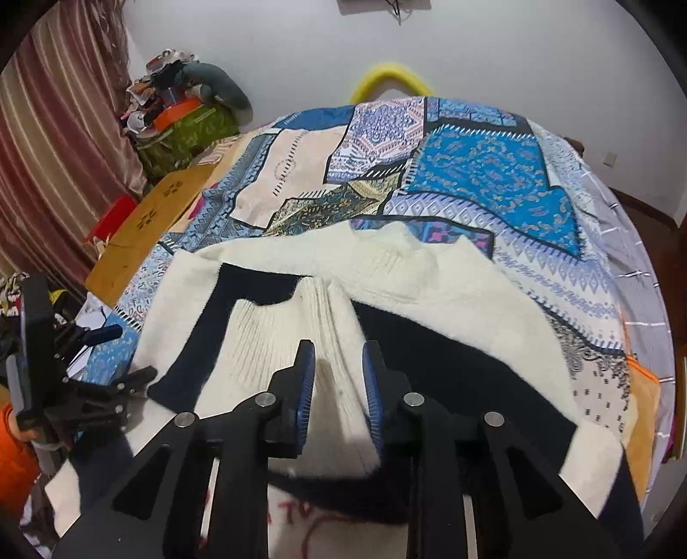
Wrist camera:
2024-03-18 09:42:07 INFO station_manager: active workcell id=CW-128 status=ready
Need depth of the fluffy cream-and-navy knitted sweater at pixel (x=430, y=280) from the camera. About 7 in
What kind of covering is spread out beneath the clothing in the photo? It is a patterned, patchwork-style cloth with blue, white and dark sections.
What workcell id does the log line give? The log line gives the workcell id as CW-128.
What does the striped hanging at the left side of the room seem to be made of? It seems to be made of fabric.
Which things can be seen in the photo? In view are a knitted garment, a patchwork cloth, a striped curtain, a yellow curved object, a pile of mixed items and black gripper parts.
